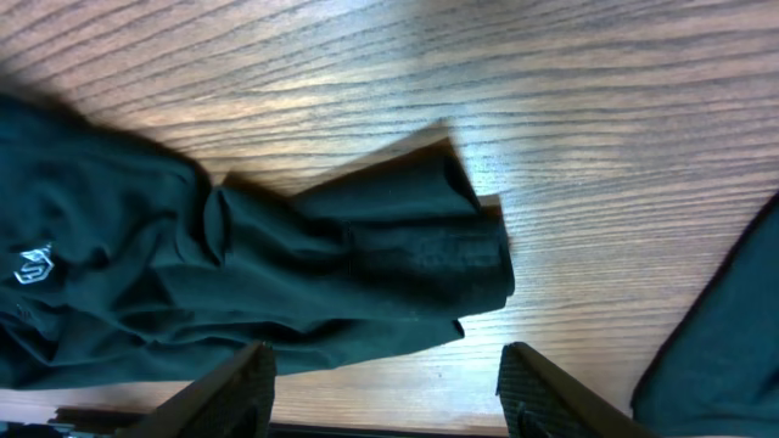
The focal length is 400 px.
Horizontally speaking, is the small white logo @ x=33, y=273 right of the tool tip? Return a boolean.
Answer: false
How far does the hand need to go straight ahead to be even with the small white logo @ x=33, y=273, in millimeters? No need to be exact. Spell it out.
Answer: one hundred forty-three millimetres
